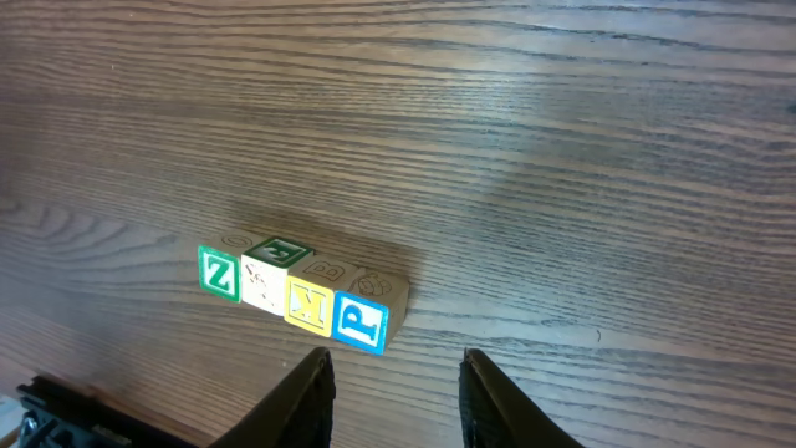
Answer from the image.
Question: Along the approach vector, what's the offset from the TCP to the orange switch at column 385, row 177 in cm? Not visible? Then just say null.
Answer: null

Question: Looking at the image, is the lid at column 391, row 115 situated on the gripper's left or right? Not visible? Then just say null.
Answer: null

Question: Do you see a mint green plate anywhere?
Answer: No

